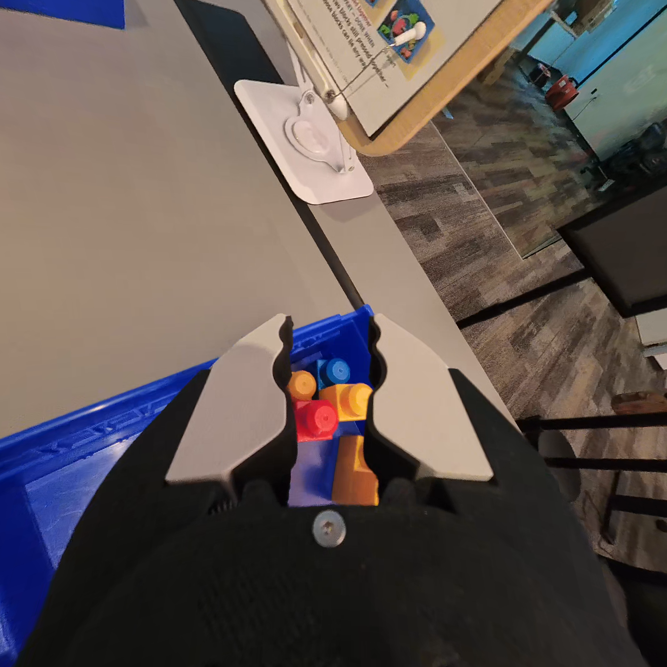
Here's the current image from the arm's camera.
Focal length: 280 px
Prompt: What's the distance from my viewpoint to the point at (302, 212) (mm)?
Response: About 400 mm

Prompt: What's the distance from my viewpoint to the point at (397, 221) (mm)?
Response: About 1713 mm

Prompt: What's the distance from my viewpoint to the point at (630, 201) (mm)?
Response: About 498 mm

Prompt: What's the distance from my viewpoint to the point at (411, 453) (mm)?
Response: About 67 mm

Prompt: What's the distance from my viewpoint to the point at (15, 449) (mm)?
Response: About 138 mm

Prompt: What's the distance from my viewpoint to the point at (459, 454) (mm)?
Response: About 67 mm

